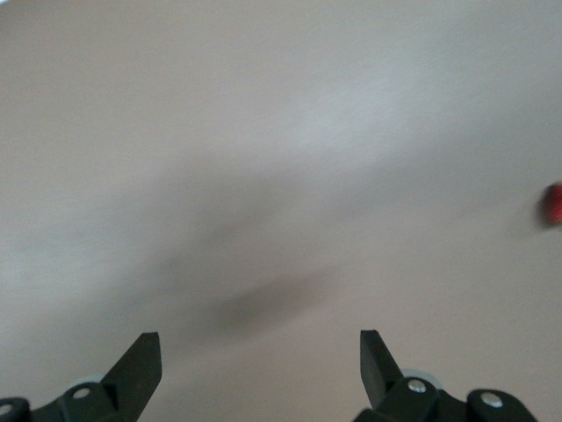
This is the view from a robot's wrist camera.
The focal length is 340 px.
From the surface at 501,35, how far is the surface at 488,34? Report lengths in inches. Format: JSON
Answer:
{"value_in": 0.4}
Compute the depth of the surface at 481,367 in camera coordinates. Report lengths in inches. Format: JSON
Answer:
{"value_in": 11.8}
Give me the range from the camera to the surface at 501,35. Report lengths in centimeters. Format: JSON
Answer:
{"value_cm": 25.9}
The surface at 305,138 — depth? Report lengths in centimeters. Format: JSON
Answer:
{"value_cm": 27.0}
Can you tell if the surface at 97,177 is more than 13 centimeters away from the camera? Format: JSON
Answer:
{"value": true}
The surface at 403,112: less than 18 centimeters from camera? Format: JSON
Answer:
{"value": false}
